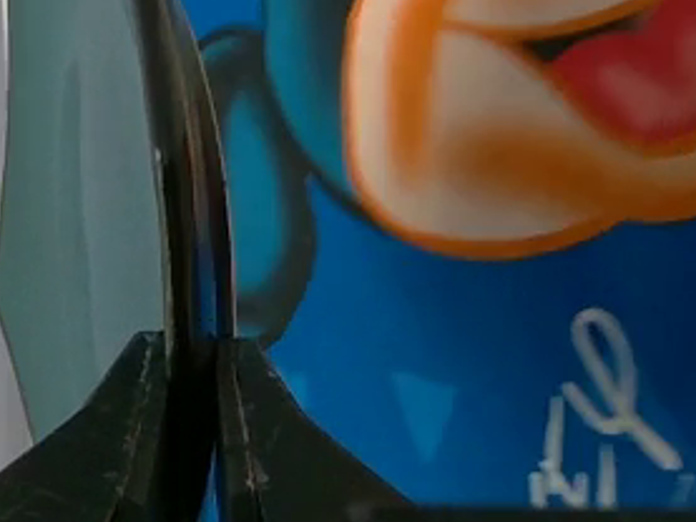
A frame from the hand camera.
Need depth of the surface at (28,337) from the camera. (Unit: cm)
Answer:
27.7
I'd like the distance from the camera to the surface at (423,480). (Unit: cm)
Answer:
34.9
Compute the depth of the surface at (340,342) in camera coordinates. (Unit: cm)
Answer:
38.7
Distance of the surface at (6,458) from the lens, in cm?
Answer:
78.3
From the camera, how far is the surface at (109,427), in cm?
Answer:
10.2
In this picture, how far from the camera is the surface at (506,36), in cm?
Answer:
30.8
